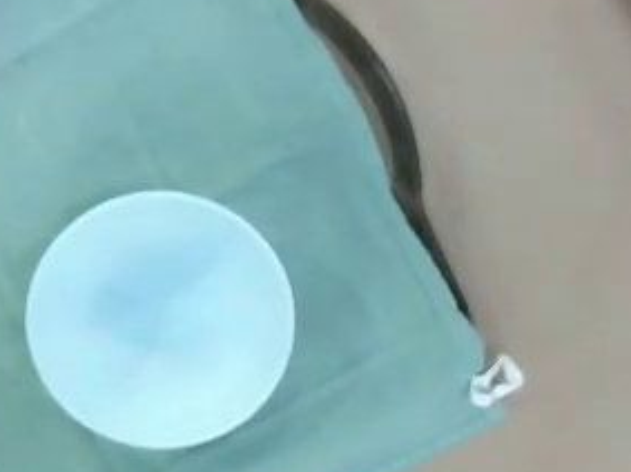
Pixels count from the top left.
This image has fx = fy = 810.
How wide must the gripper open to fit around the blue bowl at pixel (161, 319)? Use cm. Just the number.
11.5
